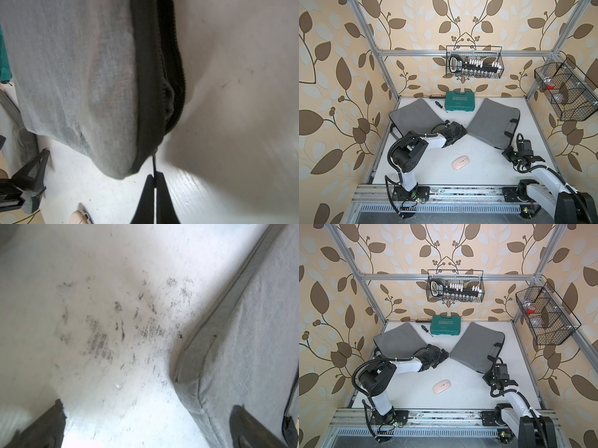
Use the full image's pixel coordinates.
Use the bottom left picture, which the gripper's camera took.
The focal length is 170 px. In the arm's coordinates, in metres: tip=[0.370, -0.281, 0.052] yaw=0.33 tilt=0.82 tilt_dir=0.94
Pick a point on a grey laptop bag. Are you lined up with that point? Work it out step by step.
Grey laptop bag: at (258, 326)
Going straight down, the gripper lands at: (117, 393)
Offset right in the picture ~ 0.170 m
Offset up in the picture ~ 0.038 m
Picture right, in the arm's axes = (cos(yaw), sin(yaw)) = (cos(0.33), sin(0.33)) = (0.946, 0.324)
Picture up, in the arm's axes = (-sin(yaw), cos(yaw)) = (-0.324, 0.946)
Move = offset right * picture right + offset up * picture up = 0.170 * (0.946, 0.324) + 0.038 * (-0.324, 0.946) = (0.149, 0.091) m
Goal = tip + move = (0.370, -0.281) + (0.149, 0.091) = (0.519, -0.190) m
Length of the move = sqrt(0.149**2 + 0.091**2) = 0.175 m
Lined up (within 0.02 m)? 0.175 >= 0.02, so no
